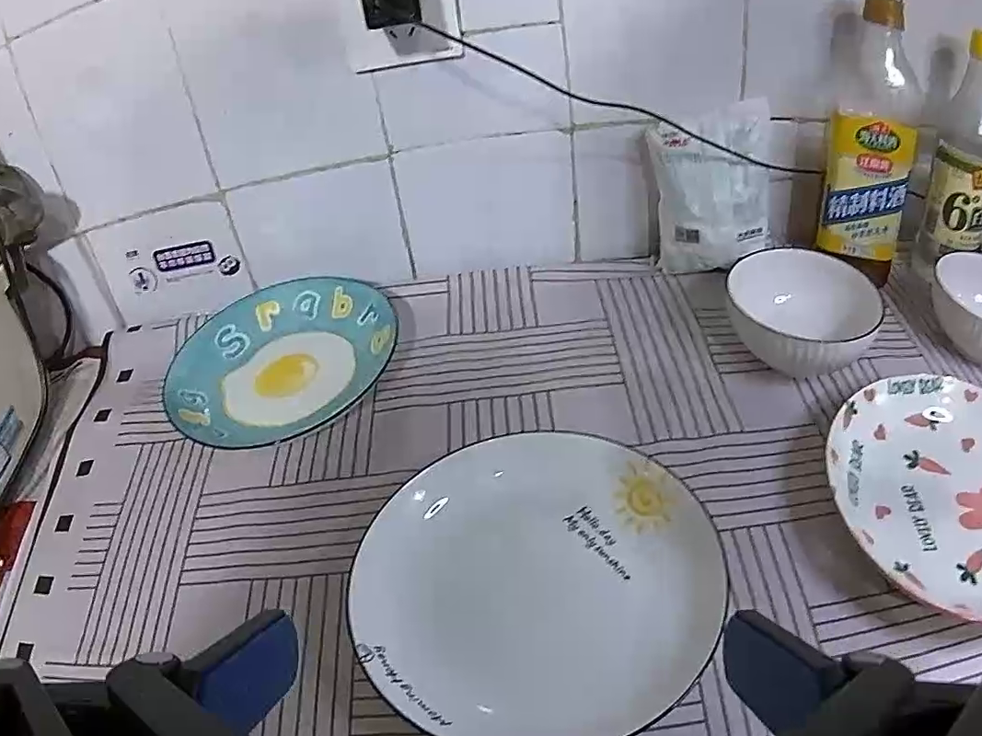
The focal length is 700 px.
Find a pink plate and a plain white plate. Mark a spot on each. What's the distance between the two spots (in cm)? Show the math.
Pink plate: pixel (958, 497), depth ≈ 38.8 cm
Plain white plate: pixel (539, 588), depth ≈ 39.7 cm
Offset across the image ≈ 28.7 cm
Depth offset = 39.7 − 38.8 = 0.9 cm
Straight-line distance = √(offset across the image² + depth offset²) = √(28.7² + 0.9²) = 28.7 cm
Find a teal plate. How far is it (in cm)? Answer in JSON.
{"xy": [294, 351], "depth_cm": 56.5}
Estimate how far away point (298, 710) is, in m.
0.367
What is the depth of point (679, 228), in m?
0.551
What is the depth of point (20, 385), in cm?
49.2
